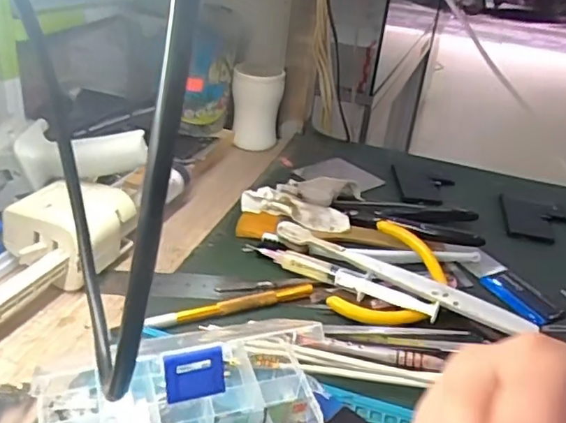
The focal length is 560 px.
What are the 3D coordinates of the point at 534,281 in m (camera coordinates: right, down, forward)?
(0.186, 0.052, 0.424)

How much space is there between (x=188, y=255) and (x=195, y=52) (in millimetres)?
211

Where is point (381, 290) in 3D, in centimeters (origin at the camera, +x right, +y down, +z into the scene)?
(6.6, 5.3, 38.1)

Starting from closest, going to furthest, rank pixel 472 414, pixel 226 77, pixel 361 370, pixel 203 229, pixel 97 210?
pixel 472 414 → pixel 361 370 → pixel 97 210 → pixel 203 229 → pixel 226 77

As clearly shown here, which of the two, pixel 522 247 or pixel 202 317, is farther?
pixel 522 247

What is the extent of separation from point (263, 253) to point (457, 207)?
19.9 centimetres

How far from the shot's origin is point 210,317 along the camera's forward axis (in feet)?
1.156

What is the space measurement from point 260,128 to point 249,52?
86mm

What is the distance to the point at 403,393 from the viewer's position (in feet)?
1.040

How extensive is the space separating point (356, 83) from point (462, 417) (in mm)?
1117

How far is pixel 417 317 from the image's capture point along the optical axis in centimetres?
36.8

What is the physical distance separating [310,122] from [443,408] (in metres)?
0.490

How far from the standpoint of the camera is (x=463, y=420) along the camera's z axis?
0.170 meters

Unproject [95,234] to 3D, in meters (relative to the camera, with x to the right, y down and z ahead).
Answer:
(-0.130, 0.016, 0.381)

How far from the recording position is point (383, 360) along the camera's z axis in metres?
0.335

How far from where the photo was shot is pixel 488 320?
36.5 cm

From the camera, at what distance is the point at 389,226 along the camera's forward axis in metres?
0.429

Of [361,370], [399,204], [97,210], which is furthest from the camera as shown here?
[399,204]

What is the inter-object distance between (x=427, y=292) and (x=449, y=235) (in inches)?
3.10

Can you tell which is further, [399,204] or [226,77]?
[226,77]

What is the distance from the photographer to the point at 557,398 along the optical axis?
16.7 centimetres

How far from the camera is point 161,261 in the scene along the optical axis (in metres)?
0.416

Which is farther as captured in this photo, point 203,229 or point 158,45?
point 158,45
